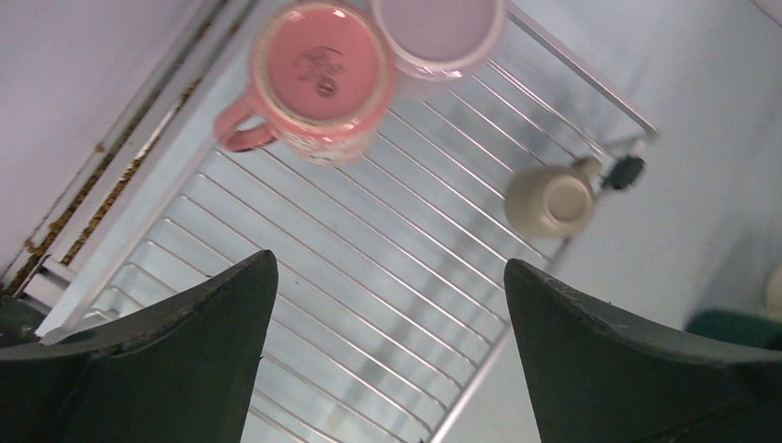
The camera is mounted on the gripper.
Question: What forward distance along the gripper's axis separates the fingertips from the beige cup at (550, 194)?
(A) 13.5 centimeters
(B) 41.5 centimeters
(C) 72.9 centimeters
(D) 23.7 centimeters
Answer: A

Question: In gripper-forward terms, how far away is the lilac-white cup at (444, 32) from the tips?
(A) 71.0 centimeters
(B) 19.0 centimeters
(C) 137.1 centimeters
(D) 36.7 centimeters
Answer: B

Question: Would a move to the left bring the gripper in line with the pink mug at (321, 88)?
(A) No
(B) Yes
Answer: B

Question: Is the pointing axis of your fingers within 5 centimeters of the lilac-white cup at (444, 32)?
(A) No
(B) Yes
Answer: B

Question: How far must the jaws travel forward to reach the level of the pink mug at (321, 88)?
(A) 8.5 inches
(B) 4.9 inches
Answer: B

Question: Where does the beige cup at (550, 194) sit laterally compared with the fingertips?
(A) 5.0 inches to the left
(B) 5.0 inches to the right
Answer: B

